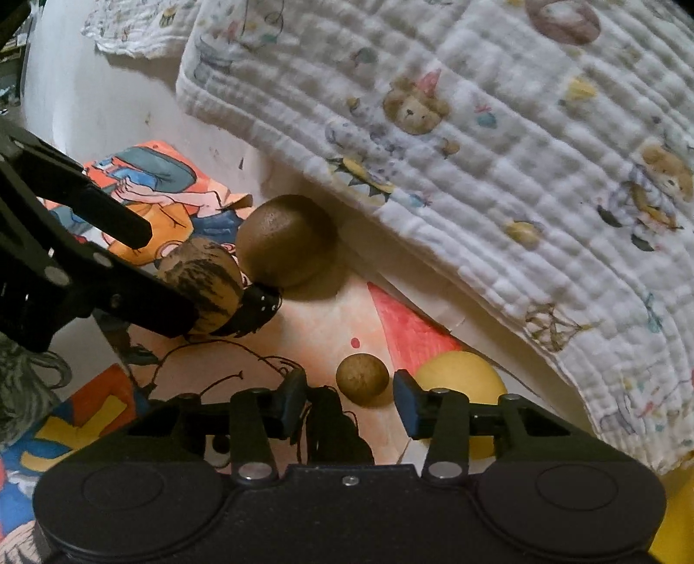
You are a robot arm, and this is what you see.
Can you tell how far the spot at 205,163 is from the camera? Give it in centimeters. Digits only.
26.2
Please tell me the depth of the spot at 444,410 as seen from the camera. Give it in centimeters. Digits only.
8.7
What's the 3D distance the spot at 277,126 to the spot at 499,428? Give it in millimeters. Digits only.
160
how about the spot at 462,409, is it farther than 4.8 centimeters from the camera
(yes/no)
Yes
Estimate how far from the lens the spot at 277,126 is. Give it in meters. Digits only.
0.145
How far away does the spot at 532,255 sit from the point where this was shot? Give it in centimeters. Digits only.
13.7
